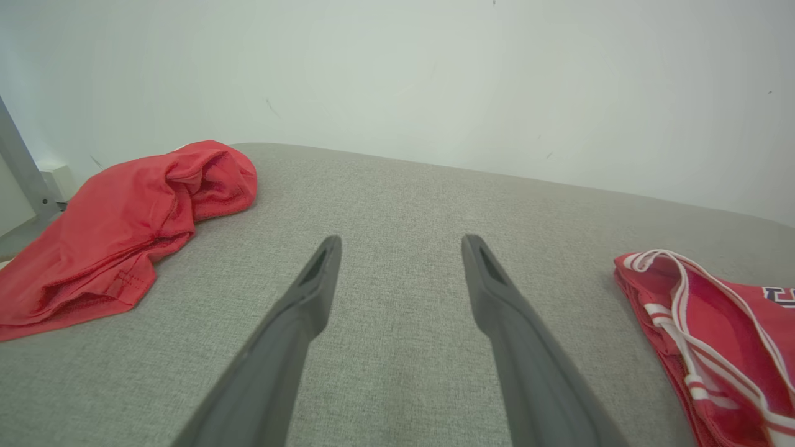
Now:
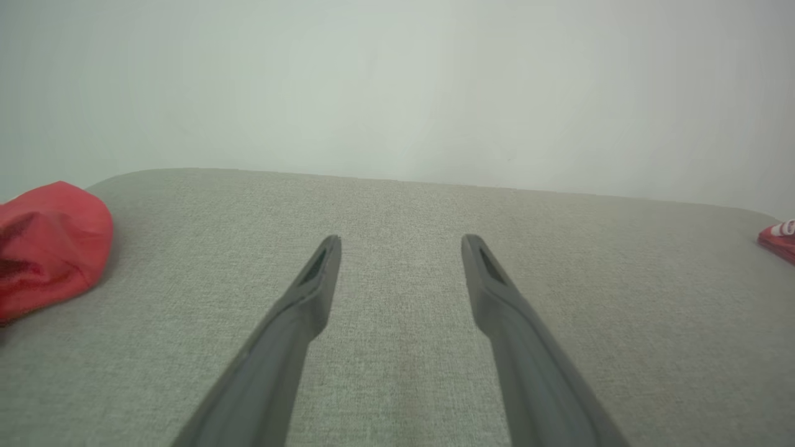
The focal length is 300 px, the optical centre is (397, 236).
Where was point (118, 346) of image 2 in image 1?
[273, 241]
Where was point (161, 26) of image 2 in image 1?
[269, 30]
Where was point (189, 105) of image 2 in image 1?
[281, 95]
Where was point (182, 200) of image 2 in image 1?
[290, 164]
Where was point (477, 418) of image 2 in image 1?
hidden
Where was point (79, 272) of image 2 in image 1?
[243, 196]
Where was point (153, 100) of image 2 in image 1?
[253, 89]
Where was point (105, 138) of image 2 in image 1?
[210, 117]
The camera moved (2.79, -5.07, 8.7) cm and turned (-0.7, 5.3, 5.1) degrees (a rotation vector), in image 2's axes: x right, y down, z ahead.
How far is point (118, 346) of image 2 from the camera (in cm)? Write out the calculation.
Same point in image 1: (273, 241)
Lens distortion: too large to triangulate
Depth by eye ~ 16.3 cm
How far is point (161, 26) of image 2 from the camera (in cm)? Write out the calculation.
Same point in image 1: (269, 30)
Lens distortion: too large to triangulate
Depth by eye ~ 40.7 cm
